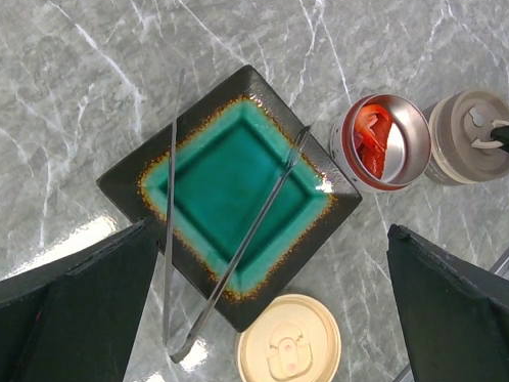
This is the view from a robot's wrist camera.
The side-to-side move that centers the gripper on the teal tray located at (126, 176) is 6 in to the left.
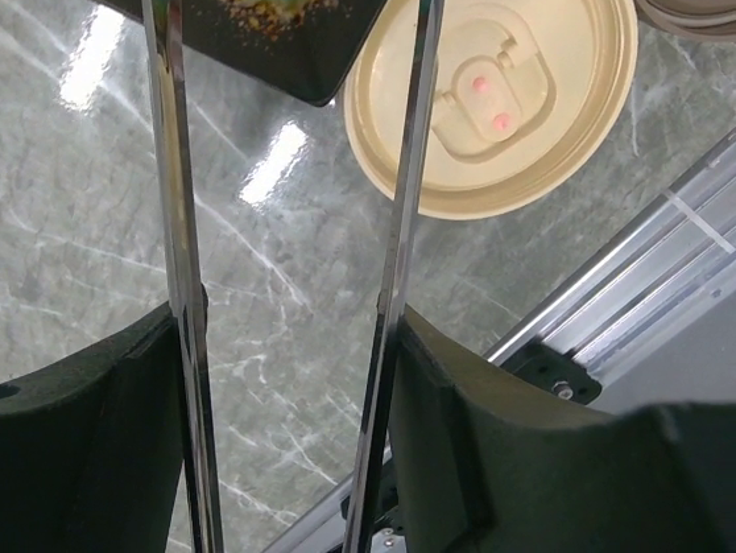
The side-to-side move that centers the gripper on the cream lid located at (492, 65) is 3 in to the right.
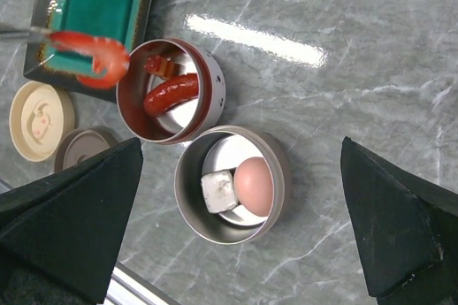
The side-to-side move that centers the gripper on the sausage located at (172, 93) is 3 in to the left.
